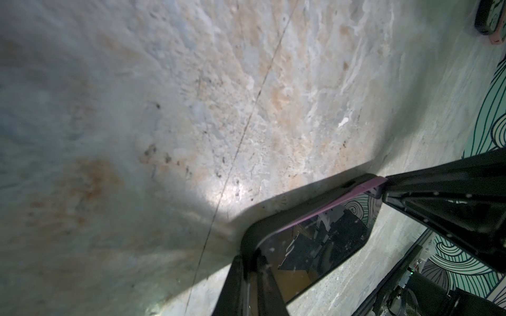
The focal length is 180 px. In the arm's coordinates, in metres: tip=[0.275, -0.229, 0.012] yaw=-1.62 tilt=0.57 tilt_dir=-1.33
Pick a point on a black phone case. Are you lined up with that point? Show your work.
Black phone case: at (252, 232)
Spot straight below the gripper: (247, 265)
Error right in the picture ≈ 0.005 m
Error up in the picture ≈ 0.015 m
Picture right, in the arm's axes = (cos(yaw), sin(yaw)) = (cos(-1.62), sin(-1.62)) = (-0.049, -0.999)
Picture up, in the arm's axes = (-sin(yaw), cos(yaw)) = (0.999, -0.049)
Move = error right · picture right + error up · picture up = 0.005 · (-0.049, -0.999) + 0.015 · (0.999, -0.049) = (0.015, -0.006) m
New position = tip + move = (0.275, -0.229) + (0.015, -0.006) = (0.290, -0.235) m
Length of the move = √(0.015² + (-0.006)²) = 0.016 m
Lined up (within 0.02 m)? 0.016 < 0.02, so yes
